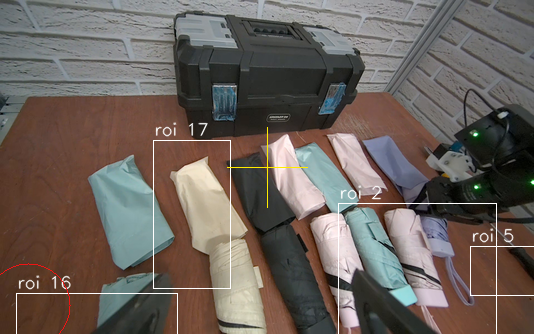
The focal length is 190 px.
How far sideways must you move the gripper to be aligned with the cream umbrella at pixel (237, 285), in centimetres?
left 3.4 cm
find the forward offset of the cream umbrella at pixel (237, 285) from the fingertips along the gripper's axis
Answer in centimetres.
~9.6 cm
